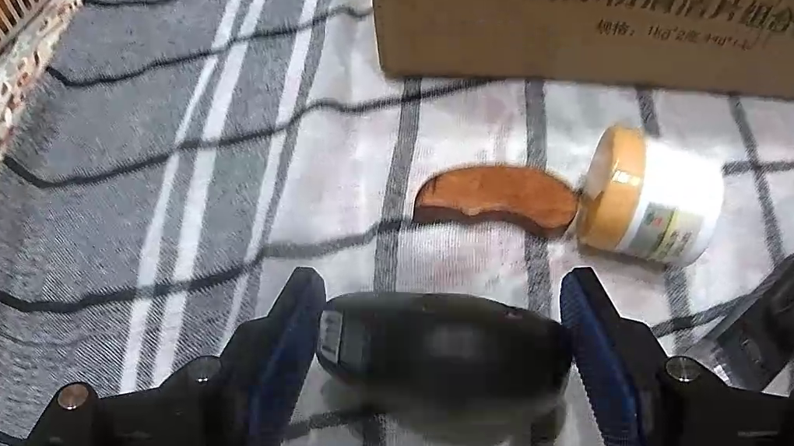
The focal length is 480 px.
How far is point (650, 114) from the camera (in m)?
0.19
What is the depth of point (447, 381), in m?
0.09
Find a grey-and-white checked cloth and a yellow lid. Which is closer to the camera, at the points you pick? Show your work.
Grey-and-white checked cloth: at (216, 133), depth ~ 18.3 cm
Yellow lid: at (618, 164), depth ~ 13.4 cm
Compare the depths: 13.4 < 18.3
Answer: yellow lid
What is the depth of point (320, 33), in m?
0.21
